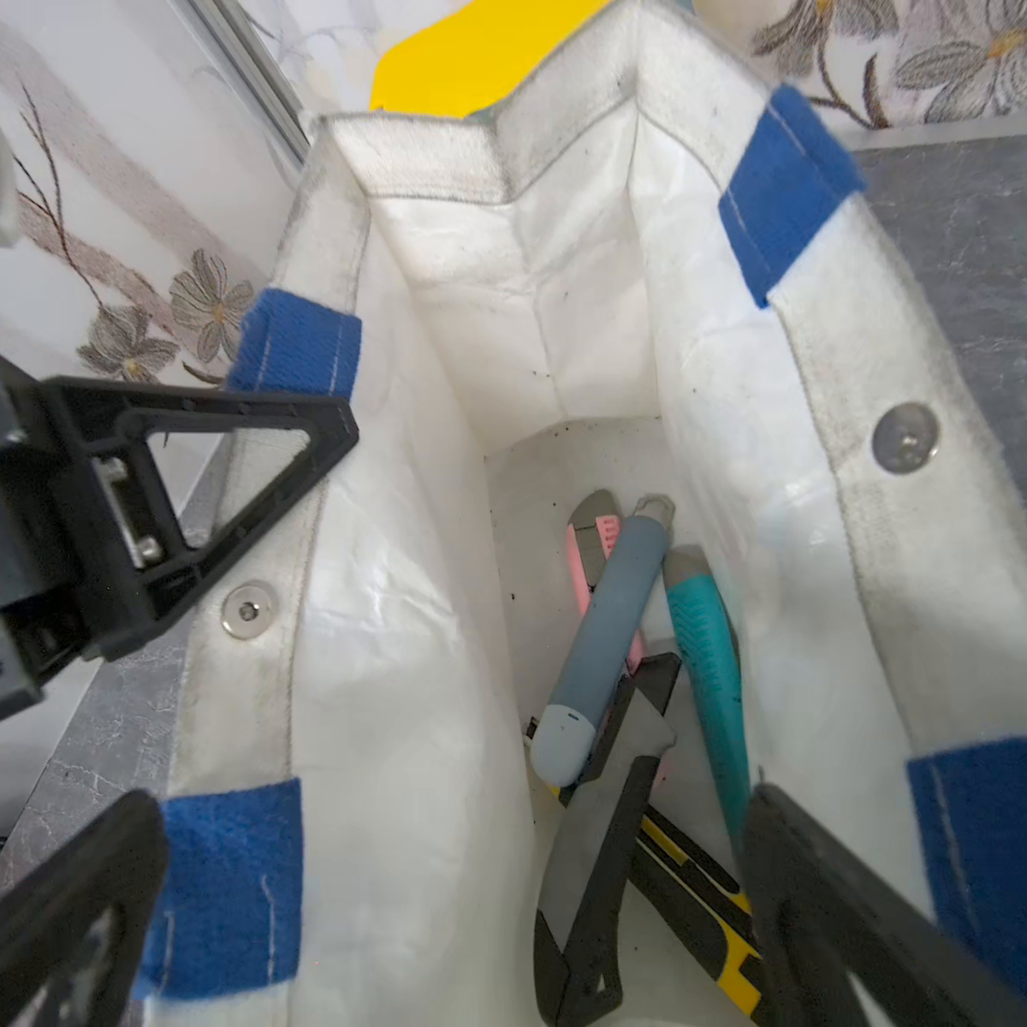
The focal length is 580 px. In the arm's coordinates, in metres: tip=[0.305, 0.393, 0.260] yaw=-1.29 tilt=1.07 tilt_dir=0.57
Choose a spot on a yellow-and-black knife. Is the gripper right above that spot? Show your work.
Yellow-and-black knife: at (693, 899)
Where the gripper would land: (667, 856)
Offset right in the picture ≈ 0.009 m
Offset up in the picture ≈ -0.015 m
Picture right, in the arm's axes = (cos(yaw), sin(yaw)) = (cos(-1.29), sin(-1.29)) = (0.277, -0.961)
Picture up, in the arm's axes = (-sin(yaw), cos(yaw)) = (0.961, 0.277)
Move = offset right * picture right + offset up * picture up = 0.009 * (0.277, -0.961) + (-0.015) * (0.961, 0.277) = (-0.012, -0.013) m
New position = tip + move = (0.305, 0.393) + (-0.012, -0.013) = (0.293, 0.380) m
Length of the move = sqrt((-0.012)^2 + (-0.013)^2) = 0.018 m
Lined up (within 0.02 m)? 0.018 < 0.02, so yes
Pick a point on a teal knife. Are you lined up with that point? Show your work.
Teal knife: at (710, 676)
Where the gripper would land: (667, 856)
Offset right in the picture ≈ 0.034 m
Offset up in the picture ≈ 0.071 m
Picture right, in the arm's axes = (cos(yaw), sin(yaw)) = (cos(-1.29), sin(-1.29)) = (0.277, -0.961)
Picture up, in the arm's axes = (-sin(yaw), cos(yaw)) = (0.961, 0.277)
Move = offset right * picture right + offset up * picture up = 0.034 * (0.277, -0.961) + 0.071 * (0.961, 0.277) = (0.078, -0.013) m
New position = tip + move = (0.305, 0.393) + (0.078, -0.013) = (0.383, 0.380) m
Length of the move = sqrt(0.078^2 + (-0.013)^2) = 0.079 m
Lined up (within 0.02 m)? 0.079 >= 0.02, so no
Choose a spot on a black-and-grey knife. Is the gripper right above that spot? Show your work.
Black-and-grey knife: at (595, 855)
Where the gripper would land: (667, 856)
Offset right in the picture ≈ -0.023 m
Offset up in the picture ≈ -0.001 m
Picture right, in the arm's axes = (cos(yaw), sin(yaw)) = (cos(-1.29), sin(-1.29)) = (0.277, -0.961)
Picture up, in the arm's axes = (-sin(yaw), cos(yaw)) = (0.961, 0.277)
Move = offset right * picture right + offset up * picture up = -0.023 * (0.277, -0.961) + (-0.001) * (0.961, 0.277) = (-0.007, 0.022) m
New position = tip + move = (0.305, 0.393) + (-0.007, 0.022) = (0.298, 0.415) m
Length of the move = sqrt((-0.007)^2 + 0.022^2) = 0.023 m
Lined up (within 0.02 m)? 0.023 >= 0.02, so no
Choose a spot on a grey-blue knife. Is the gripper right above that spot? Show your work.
Grey-blue knife: at (603, 642)
Where the gripper would land: (667, 856)
Offset right in the picture ≈ -0.011 m
Offset up in the picture ≈ 0.088 m
Picture right, in the arm's axes = (cos(yaw), sin(yaw)) = (cos(-1.29), sin(-1.29)) = (0.277, -0.961)
Picture up, in the arm's axes = (-sin(yaw), cos(yaw)) = (0.961, 0.277)
Move = offset right * picture right + offset up * picture up = -0.011 * (0.277, -0.961) + 0.088 * (0.961, 0.277) = (0.082, 0.035) m
New position = tip + move = (0.305, 0.393) + (0.082, 0.035) = (0.387, 0.428) m
Length of the move = sqrt(0.082^2 + 0.035^2) = 0.089 m
Lined up (within 0.02 m)? 0.089 >= 0.02, so no
